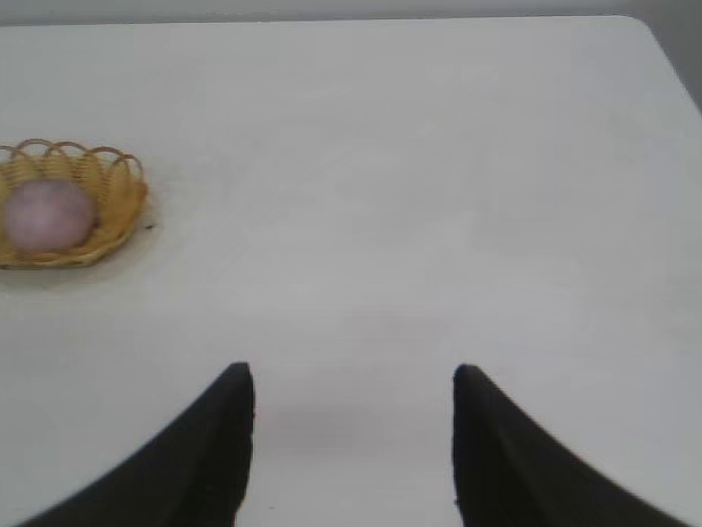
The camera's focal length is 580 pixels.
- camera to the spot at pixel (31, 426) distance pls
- 0.370 metres
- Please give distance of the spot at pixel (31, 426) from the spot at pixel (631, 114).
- 0.548 metres
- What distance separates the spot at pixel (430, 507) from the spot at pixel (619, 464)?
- 0.112 metres
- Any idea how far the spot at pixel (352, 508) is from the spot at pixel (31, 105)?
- 0.505 metres
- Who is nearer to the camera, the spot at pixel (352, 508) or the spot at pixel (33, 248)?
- the spot at pixel (352, 508)
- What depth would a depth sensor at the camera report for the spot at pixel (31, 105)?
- 0.588 metres
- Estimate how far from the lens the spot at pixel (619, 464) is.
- 0.338 metres
